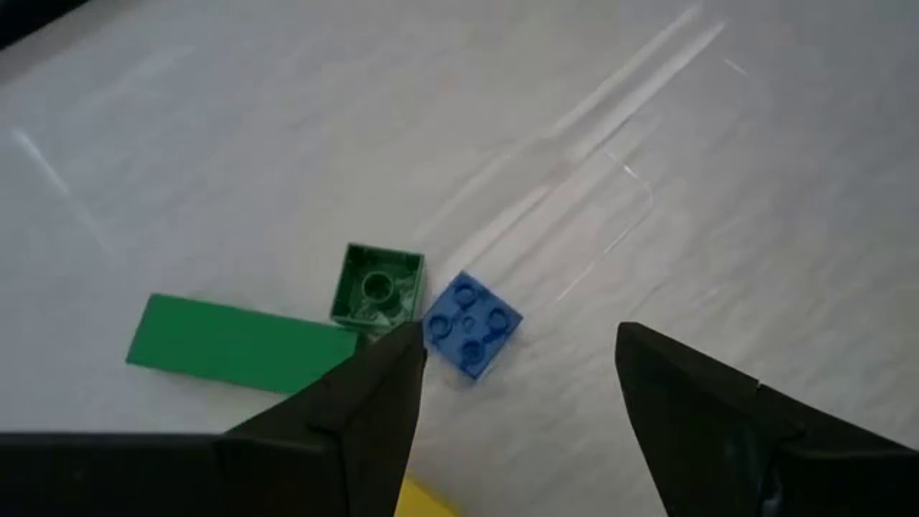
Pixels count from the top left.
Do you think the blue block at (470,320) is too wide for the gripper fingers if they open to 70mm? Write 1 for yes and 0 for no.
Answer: 0
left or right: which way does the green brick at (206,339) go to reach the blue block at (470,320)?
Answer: right
